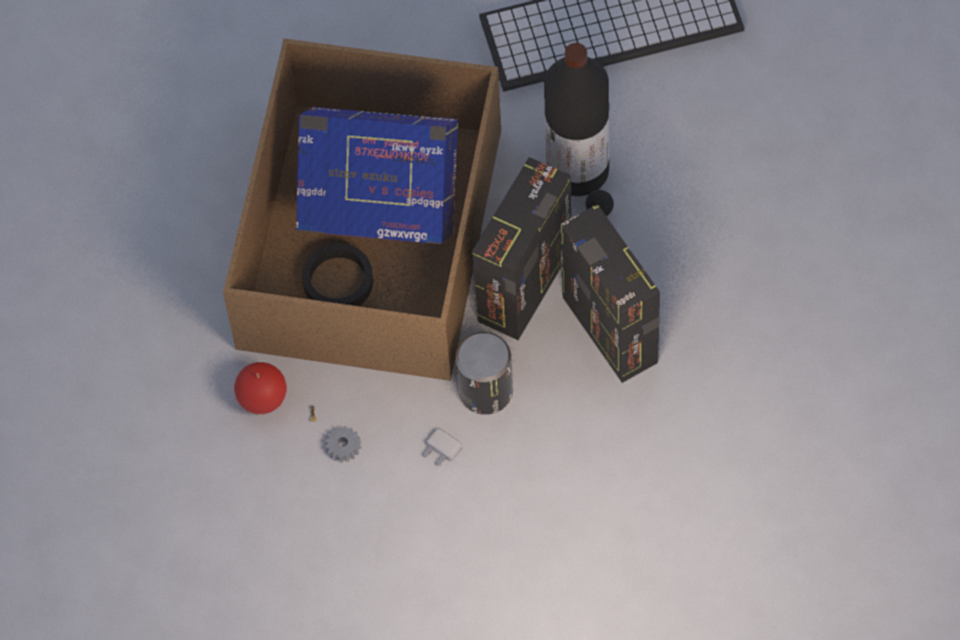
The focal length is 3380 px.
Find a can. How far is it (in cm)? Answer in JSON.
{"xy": [484, 373], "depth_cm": 448.3}
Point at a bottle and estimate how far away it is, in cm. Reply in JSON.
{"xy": [578, 119], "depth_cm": 453.9}
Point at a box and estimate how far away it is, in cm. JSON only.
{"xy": [521, 248], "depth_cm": 445.3}
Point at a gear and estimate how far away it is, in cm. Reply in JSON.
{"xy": [345, 450], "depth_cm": 454.3}
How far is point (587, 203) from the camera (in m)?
4.69
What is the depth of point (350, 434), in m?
4.55
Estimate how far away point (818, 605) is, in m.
4.43
